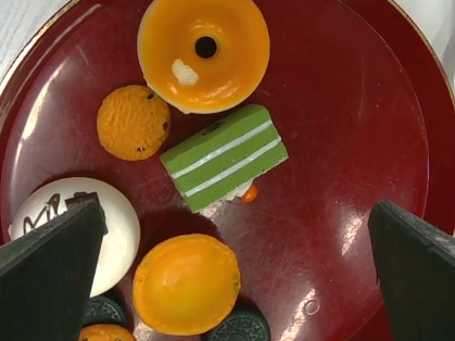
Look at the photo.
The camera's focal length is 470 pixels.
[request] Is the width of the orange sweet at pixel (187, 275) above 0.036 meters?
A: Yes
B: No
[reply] A: Yes
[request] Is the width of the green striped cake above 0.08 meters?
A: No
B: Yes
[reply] A: No
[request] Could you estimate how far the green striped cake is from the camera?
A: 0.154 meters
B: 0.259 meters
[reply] B: 0.259 meters
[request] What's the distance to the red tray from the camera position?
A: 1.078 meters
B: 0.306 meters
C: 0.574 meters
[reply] B: 0.306 meters
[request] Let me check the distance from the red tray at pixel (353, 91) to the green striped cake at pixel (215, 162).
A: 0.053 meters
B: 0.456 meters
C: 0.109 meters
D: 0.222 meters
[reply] C: 0.109 meters
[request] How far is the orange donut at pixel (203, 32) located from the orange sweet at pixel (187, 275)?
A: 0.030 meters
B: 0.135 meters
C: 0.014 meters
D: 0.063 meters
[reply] B: 0.135 meters
